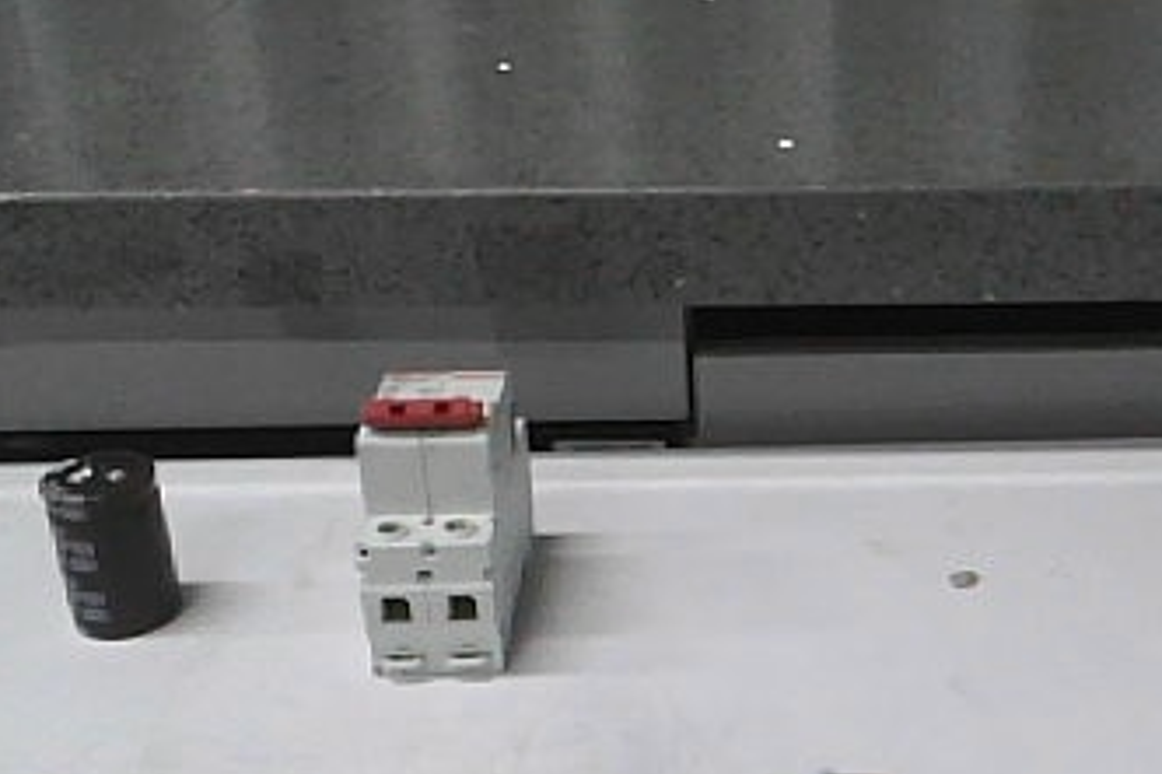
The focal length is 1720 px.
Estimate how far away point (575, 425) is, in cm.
59.7
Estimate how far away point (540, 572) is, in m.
0.520
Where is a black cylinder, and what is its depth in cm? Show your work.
Pixel: (103, 495)
Endpoints: (91, 457), (136, 633)
Size in pixels = √((136 − 91)² + (633 − 457)²) = 182 px
Real size ≈ 5.1 cm
Distance from the camera = focal length × real size / size in pixels = 1720 × 5.1 / 182 = 48.2 cm
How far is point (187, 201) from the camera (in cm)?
53.5
